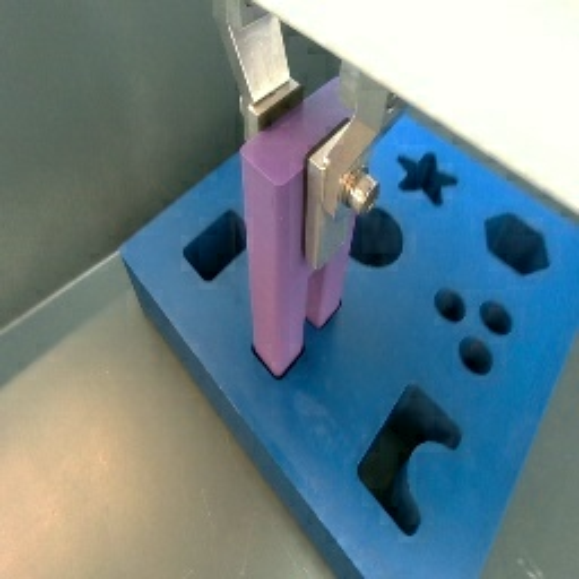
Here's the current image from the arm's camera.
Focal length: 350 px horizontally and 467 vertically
Estimate the true distance between the surface at (32,439) and the surface at (317,283). 19.0 cm
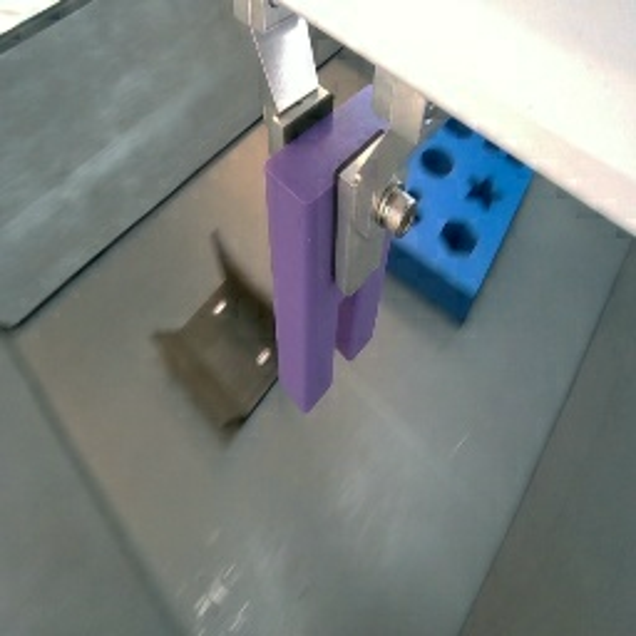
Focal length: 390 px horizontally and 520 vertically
Estimate the true distance between the surface at (108,612) and the surface at (527,152). 38.4 cm
